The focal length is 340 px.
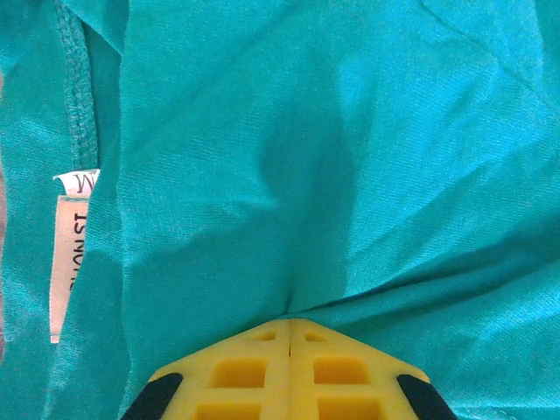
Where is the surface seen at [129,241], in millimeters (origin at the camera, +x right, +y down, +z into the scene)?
(-38, 8, 84)

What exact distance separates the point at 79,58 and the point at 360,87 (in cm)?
7.4

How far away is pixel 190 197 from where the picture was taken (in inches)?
3.36

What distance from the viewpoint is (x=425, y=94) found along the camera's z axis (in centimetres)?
8.9

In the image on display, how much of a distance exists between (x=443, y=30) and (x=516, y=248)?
6.4cm

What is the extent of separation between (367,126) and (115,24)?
0.070 meters

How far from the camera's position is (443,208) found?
9.5 cm

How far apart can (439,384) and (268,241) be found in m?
0.059

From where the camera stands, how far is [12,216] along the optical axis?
0.090m

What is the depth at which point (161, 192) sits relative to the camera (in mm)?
83

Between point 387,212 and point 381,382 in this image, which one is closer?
point 381,382

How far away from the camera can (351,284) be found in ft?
0.291

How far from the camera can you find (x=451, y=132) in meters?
0.093

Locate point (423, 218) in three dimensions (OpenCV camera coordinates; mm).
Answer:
(38, 2, 94)

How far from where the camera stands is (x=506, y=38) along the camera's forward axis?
93 mm

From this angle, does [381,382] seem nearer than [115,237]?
Yes
